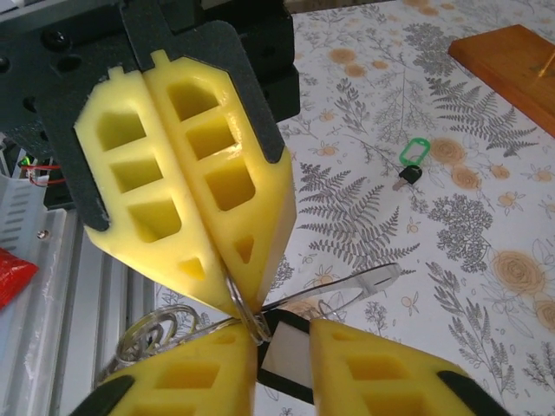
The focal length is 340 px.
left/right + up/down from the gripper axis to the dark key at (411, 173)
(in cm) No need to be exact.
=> The gripper should go 14 centimeters right and 4 centimeters down.
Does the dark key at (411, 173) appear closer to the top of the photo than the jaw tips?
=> Yes.
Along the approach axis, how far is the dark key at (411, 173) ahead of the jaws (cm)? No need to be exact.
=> It's 26 centimeters.
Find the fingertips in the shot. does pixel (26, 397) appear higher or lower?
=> In the shot, pixel (26, 397) appears lower than the fingertips.
